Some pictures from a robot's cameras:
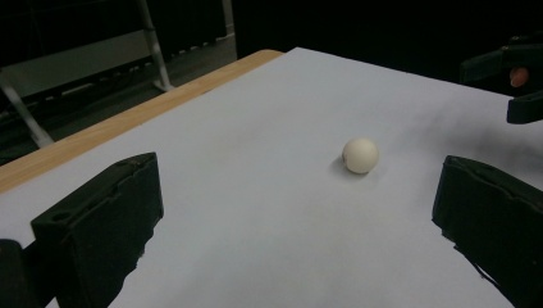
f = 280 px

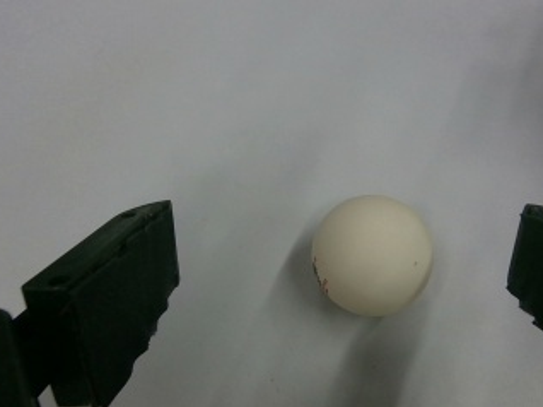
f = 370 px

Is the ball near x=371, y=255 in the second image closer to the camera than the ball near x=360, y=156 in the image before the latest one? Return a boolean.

True

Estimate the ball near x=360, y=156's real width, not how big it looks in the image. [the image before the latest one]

3.8 cm

